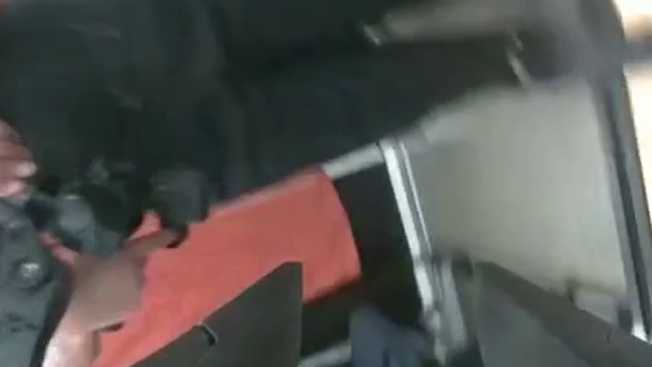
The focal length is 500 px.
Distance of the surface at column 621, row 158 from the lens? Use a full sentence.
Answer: The estimated depth of the surface at column 621, row 158 from the camera is 283 mm.
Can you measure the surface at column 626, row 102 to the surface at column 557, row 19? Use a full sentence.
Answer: The surface at column 557, row 19 lies at a distance from the surface at column 626, row 102 of about 64 mm.
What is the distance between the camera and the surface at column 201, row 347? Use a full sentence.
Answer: The surface at column 201, row 347 has a depth from the camera of 67 mm.
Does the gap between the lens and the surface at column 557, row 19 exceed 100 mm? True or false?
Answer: true
